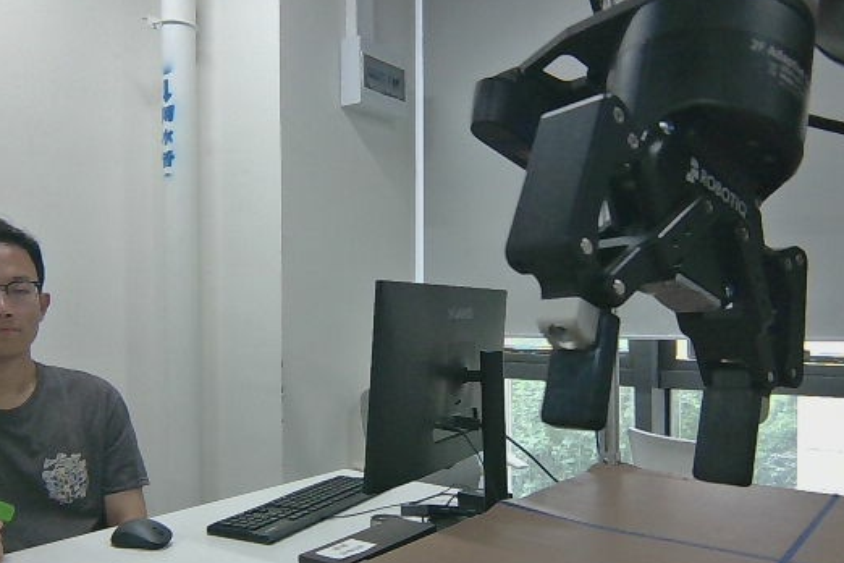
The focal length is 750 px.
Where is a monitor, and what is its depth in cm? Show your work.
Pixel: (435, 332)
Endpoints: (435, 471), (447, 285)
Size in pixels = sqrt((447 - 435)^2 + (471 - 285)^2) = 186 px
Actual size: about 31.8 cm
Depth = focal length * actual size / size in pixels = 750 * 31.8 / 186 = 128.2 cm
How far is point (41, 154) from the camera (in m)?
2.411
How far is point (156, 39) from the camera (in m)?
2.696
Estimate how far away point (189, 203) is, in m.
2.616
